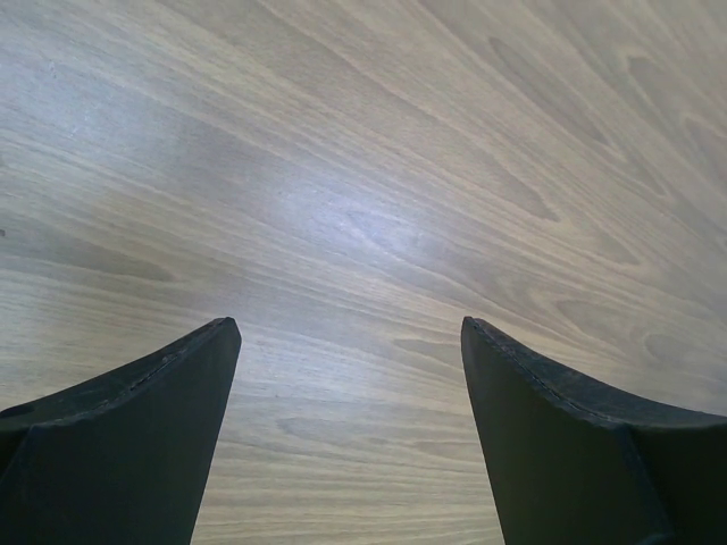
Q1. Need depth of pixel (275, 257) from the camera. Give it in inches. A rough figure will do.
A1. 10

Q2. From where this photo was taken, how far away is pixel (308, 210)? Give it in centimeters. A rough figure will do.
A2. 26

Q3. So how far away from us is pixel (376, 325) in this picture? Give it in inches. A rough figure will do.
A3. 12

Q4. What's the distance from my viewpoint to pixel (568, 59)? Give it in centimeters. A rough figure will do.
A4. 34

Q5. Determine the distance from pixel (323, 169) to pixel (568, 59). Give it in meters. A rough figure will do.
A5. 0.22

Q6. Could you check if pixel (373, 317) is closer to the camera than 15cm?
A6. no

